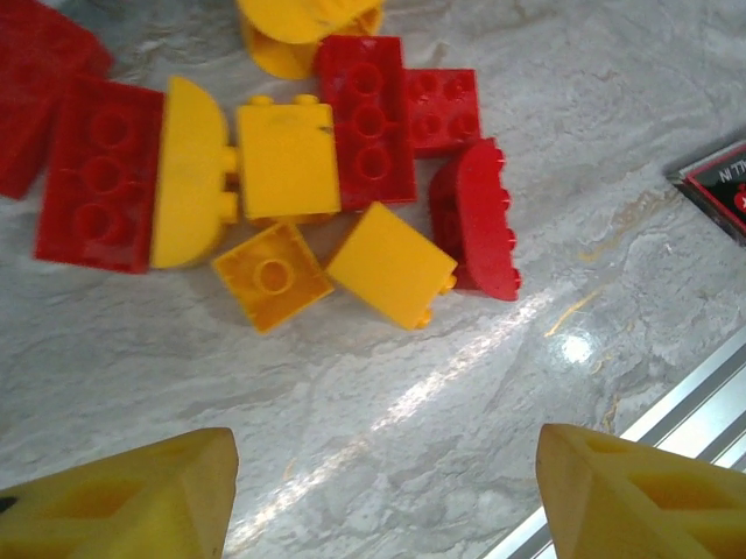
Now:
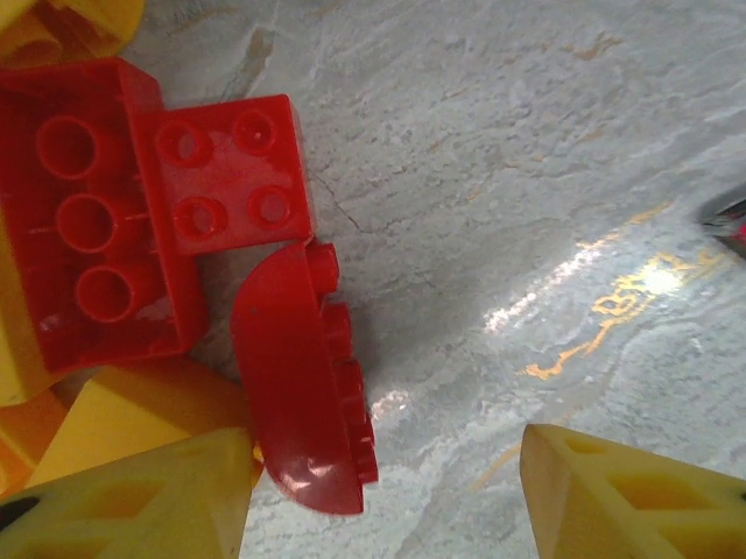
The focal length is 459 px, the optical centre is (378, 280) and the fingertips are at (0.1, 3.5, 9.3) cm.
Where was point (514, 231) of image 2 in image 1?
[569, 169]
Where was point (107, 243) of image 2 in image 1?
[379, 134]
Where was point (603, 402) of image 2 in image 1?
[620, 280]
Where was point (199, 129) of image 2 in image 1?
[429, 81]
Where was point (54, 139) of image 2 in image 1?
[358, 74]
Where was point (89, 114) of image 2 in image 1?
[374, 65]
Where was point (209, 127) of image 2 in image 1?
[434, 80]
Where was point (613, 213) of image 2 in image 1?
[620, 165]
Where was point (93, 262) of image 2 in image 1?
[370, 143]
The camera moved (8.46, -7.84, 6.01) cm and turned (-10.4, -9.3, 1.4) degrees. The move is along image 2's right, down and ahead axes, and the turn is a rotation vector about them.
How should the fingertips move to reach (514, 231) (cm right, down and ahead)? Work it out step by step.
In image 1: (569, 169)
Lens distortion: small
Corrected for the turn = (569, 169) rotated by (10.4, 9.3, -1.4) degrees = (677, 54)
Parallax in y = 54 − 231 = -177 px
Pixels from centre = 54 − 280 = -226 px
Depth = (focal length × move down − pixels from centre × move ahead) / parallax = (459 × (-7.84) − (-226) × 6.01) / (-177) = (-3598.56 − (-1358.26)) / (-177) = -2240.3 / (-177) = 12.7 cm
Right of the camera = (x − centre x) × depth / focal length = (514 − 378) × 12.7 / 459 = 3.8 cm
Down from the camera = (y − centre y) × depth / focal length = (231 − 280) × 12.7 / 459 = -1.4 cm
Offset = (right, down, depth) − fingertips = (3.8, -1.4, 12.7) − (0.1, 3.5, 9.3) = (3.7, -4.9, 3.4) cm
If I closed now, would that point be between the fingertips? no
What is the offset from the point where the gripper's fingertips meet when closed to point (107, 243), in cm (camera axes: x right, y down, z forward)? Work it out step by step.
In image 1: (379, 134)
Lens distortion: small
Corrected for the turn = (379, 134) rotated by (10.4, 9.3, -1.4) degrees = (452, 32)
Parallax in x = 452 − 107 = 345 px
Pixels from centre = 452 − 378 = 74 px
Depth = (focal length × move right − pixels from centre × move ahead) / parallax = (459 × 8.46 − 74 × 6.01) / 345 = (3883.14 − 444.74) / 345 = 3438.4 / 345 = 10.0 cm
Right of the camera = (x − centre x) × depth / focal length = (107 − 378) × 10.0 / 459 = -5.9 cm
Down from the camera = (y − centre y) × depth / focal length = (243 − 280) × 10.0 / 459 = -0.8 cm
Offset = (right, down, depth) − fingertips = (-5.9, -0.8, 10.0) − (0.1, 3.5, 9.3) = (-6.0, -4.3, 0.7) cm
If I closed now, would that point be between the fingertips? no
